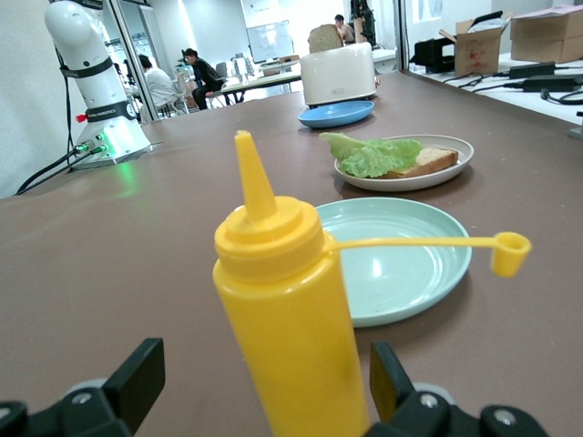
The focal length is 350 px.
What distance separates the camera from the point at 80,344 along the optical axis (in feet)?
1.04

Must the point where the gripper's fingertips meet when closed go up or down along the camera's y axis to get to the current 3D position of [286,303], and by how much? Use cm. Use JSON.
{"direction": "up", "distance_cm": 3.4}

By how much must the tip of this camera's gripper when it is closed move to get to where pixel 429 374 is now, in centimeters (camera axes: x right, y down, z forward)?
(9.7, 3.9, 6.0)

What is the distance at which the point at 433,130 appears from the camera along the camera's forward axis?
69.3 cm

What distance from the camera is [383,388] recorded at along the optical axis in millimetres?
126

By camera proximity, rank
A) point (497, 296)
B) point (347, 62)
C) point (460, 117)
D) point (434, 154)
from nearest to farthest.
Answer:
point (497, 296)
point (434, 154)
point (460, 117)
point (347, 62)

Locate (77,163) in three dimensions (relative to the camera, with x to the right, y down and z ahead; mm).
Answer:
(-623, -164, 1008)

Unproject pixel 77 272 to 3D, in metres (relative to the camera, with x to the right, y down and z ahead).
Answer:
(-0.271, 0.066, 0.439)

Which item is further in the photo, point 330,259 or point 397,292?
point 397,292

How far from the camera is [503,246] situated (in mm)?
106

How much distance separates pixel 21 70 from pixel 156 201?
94.1cm

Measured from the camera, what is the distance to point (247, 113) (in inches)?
52.17

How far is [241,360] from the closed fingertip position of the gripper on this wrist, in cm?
11.4

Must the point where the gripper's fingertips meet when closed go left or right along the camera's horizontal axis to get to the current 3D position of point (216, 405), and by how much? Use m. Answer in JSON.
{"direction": "left", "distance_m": 0.041}

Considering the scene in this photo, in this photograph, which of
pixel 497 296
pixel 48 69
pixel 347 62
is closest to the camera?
pixel 497 296

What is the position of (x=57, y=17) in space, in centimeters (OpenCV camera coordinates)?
(-56.2, -48.2, 83.2)

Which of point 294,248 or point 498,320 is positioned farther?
point 498,320

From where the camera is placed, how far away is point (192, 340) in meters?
0.29

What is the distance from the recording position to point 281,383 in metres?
0.13

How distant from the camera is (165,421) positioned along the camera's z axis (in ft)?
0.75

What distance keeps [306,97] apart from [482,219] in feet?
2.91

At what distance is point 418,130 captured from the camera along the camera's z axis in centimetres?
70.5

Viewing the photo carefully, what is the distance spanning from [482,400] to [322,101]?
103.6 centimetres

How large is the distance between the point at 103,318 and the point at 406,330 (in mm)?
284

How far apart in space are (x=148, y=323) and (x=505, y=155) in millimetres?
523

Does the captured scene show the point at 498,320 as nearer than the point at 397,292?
Yes

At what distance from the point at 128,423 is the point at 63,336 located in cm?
27.1
